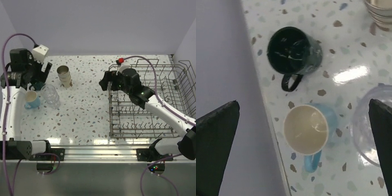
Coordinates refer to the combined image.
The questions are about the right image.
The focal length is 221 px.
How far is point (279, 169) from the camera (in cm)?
50.1
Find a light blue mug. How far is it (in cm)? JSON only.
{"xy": [308, 130], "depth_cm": 42.7}
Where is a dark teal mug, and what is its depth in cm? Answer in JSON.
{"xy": [293, 51], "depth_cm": 48.4}
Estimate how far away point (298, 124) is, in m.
0.401
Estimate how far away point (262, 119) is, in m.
0.533
